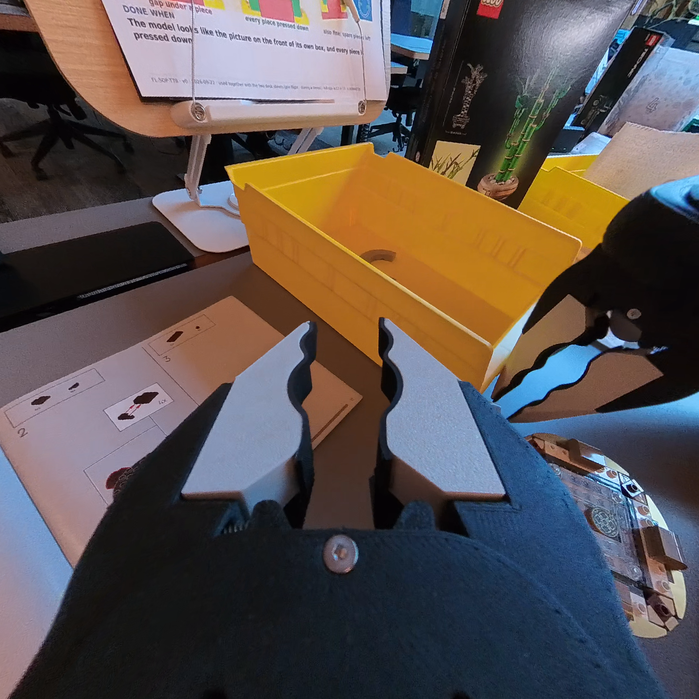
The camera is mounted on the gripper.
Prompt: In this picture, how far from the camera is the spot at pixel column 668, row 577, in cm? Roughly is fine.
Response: The depth is 16cm.

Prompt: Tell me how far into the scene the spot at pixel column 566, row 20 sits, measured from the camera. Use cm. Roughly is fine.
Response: 31cm or so.

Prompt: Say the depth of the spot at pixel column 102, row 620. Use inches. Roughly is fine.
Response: About 2in.

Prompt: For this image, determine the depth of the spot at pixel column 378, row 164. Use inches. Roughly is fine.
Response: Looks like 15in.

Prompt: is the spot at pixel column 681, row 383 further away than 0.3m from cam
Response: Nope

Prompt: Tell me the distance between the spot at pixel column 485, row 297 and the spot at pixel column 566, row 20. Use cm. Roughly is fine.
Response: They're about 30cm apart.

